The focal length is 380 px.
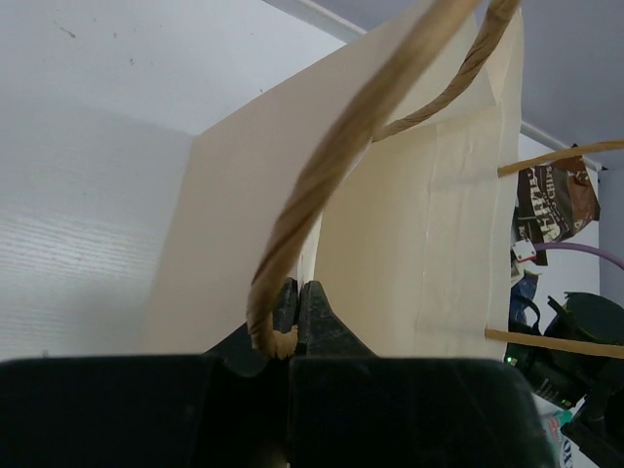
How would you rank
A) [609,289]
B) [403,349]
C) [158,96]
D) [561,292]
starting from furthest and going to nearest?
[609,289]
[561,292]
[158,96]
[403,349]

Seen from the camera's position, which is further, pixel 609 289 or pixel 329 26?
pixel 609 289

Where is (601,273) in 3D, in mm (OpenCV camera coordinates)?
(601, 71, 792)

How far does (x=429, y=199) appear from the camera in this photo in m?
0.24

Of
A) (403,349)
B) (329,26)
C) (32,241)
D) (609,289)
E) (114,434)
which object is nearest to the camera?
(114,434)

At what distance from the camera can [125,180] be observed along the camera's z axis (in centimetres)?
36.2

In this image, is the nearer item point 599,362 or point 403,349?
point 403,349

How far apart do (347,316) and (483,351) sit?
0.08m

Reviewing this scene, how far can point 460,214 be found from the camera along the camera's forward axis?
0.24 metres

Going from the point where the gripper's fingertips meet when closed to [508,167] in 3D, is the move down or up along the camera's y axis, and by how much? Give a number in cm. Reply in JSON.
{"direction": "up", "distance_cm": 6.0}

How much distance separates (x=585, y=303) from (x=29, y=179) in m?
0.50

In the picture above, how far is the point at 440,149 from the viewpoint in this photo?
0.760 ft

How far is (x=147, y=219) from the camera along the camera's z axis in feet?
1.21

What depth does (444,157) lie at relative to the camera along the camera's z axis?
0.23 meters

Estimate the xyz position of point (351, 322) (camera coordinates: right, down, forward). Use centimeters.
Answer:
(2.3, 5.2, 24.1)

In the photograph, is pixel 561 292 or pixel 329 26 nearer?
pixel 329 26

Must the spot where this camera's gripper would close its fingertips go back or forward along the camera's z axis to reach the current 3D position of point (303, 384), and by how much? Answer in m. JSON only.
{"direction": "back", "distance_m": 0.117}

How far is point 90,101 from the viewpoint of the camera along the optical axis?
1.161 ft

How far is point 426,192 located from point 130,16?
0.35m

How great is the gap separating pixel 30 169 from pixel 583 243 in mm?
907

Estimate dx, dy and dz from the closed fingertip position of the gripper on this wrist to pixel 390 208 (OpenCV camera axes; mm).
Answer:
(53, -36, 90)

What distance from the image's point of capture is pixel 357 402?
31 mm

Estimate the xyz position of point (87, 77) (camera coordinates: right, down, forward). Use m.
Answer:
(-0.214, -0.152, 0.354)

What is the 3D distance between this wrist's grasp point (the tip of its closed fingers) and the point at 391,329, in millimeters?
110

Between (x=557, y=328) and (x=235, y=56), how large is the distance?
43.4 cm

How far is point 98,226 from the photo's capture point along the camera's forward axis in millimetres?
348

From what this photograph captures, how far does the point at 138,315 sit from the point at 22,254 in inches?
4.20
